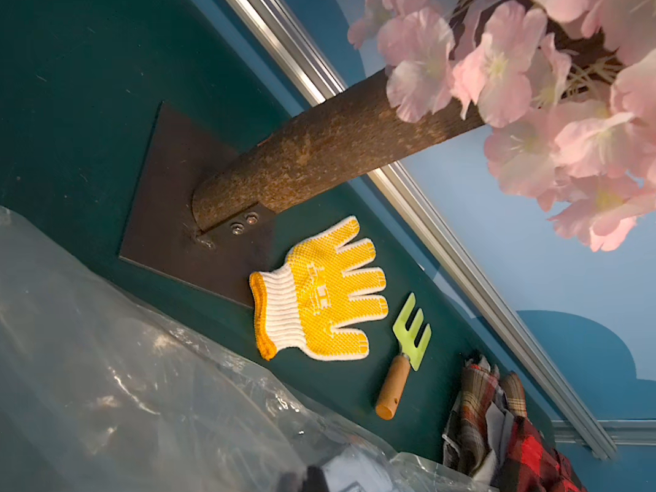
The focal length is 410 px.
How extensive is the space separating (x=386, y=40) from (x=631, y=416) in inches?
35.93

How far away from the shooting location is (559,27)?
148 mm

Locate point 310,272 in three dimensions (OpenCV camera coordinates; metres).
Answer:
(-0.020, 0.025, 0.423)

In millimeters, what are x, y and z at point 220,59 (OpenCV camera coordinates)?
(-109, -176, 400)

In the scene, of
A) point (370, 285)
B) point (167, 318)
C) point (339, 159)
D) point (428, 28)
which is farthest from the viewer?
point (370, 285)

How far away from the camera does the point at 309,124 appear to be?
251 mm

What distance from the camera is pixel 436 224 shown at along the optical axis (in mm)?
491

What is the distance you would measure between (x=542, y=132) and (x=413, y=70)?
0.06 m

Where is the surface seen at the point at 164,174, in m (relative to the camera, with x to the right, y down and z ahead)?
(-0.135, -0.055, 0.328)

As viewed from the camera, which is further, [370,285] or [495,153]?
[370,285]

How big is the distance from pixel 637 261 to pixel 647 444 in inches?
19.45

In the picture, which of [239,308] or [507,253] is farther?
[507,253]

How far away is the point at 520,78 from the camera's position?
0.501 ft

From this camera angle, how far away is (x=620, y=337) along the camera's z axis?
0.66 metres

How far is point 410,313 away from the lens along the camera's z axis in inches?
22.06

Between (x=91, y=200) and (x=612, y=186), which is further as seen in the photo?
(x=91, y=200)

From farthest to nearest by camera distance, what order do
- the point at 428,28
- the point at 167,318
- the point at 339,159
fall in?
1. the point at 167,318
2. the point at 339,159
3. the point at 428,28

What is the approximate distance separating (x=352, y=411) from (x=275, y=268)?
16.5 centimetres

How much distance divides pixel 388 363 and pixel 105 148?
37.3cm

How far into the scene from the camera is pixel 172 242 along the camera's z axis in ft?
1.06

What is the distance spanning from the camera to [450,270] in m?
0.53

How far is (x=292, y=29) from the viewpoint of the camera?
355 mm

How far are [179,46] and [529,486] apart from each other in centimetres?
60.2
